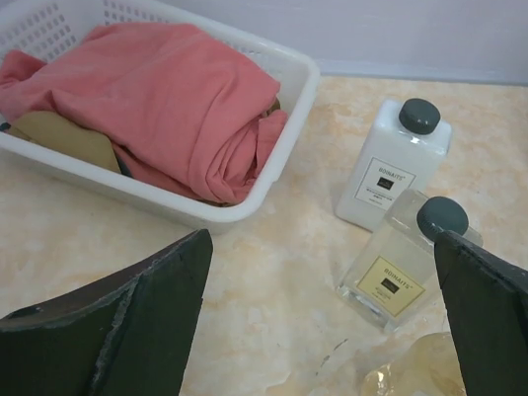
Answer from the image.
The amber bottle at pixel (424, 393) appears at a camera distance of 10.0 inches.
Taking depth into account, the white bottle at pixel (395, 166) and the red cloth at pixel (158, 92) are 9.8 inches apart.
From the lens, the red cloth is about 15.3 inches away.
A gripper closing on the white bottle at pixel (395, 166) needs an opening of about 2.8 inches.
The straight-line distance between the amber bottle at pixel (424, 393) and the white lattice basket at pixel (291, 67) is 15.1 inches.
